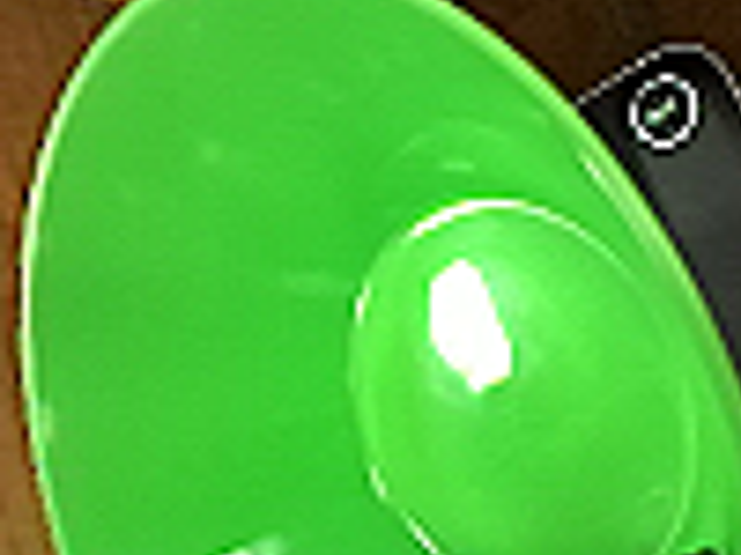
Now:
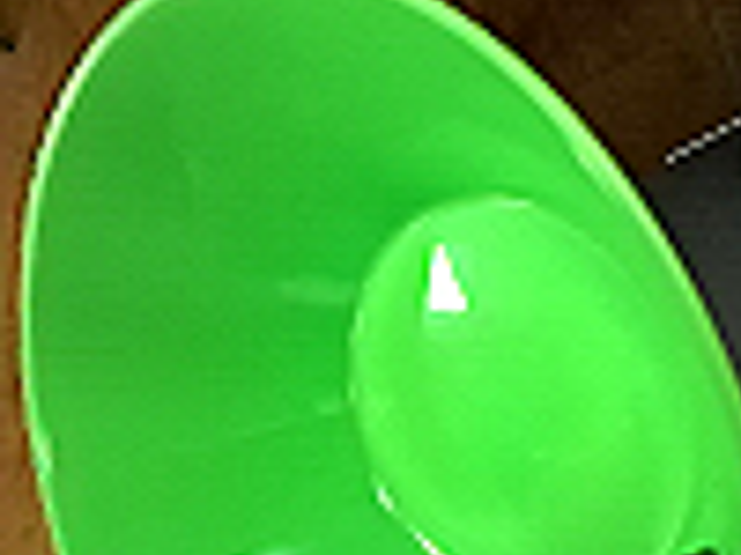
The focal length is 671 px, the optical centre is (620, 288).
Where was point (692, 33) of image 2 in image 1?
out of view
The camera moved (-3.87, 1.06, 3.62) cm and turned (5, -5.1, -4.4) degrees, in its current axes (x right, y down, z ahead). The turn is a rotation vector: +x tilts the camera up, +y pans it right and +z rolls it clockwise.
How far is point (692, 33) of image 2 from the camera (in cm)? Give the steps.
Match in image 1: out of view, so can't triangulate
Depth ≈ 83.1 cm
